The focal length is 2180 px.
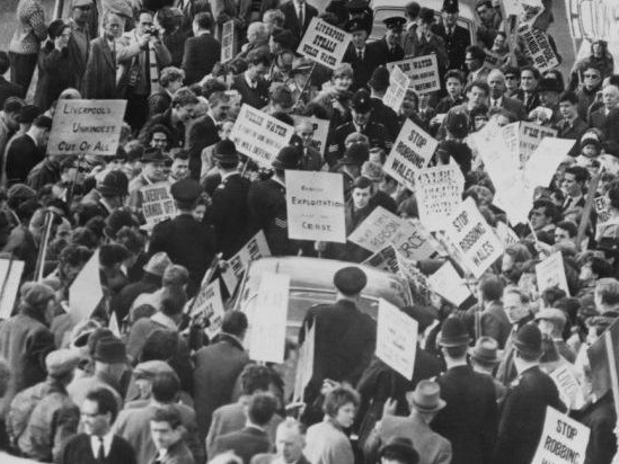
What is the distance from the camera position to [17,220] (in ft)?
65.7

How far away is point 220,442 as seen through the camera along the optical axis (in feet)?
43.4

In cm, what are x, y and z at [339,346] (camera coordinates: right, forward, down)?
(21, 1521, 80)

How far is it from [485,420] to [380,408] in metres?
0.72

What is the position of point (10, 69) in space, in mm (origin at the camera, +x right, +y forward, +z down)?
(-3551, 25845, -1936)

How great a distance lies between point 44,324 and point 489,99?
10.6 metres

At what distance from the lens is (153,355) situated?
14332mm

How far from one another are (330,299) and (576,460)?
3.07 m

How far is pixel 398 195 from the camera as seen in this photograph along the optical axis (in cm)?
2127

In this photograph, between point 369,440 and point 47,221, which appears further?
point 47,221

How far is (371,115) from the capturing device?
77.3 feet

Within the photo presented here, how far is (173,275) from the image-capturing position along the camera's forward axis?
15840 millimetres

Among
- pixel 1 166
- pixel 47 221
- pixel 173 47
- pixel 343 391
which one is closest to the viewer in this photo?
pixel 343 391

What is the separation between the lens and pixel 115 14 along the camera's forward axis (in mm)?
25428

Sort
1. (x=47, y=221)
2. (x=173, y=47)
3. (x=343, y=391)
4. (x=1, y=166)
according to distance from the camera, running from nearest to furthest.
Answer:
(x=343, y=391), (x=47, y=221), (x=1, y=166), (x=173, y=47)

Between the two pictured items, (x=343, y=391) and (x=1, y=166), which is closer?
(x=343, y=391)

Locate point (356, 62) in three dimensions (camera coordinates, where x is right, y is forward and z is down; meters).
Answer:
(0.57, 26.39, -2.06)

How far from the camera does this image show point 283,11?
1080 inches

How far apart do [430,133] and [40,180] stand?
5.04m

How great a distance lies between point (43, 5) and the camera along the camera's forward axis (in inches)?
1209

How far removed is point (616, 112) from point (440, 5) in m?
4.86

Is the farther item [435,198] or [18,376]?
[435,198]

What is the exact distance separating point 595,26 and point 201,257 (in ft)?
27.6
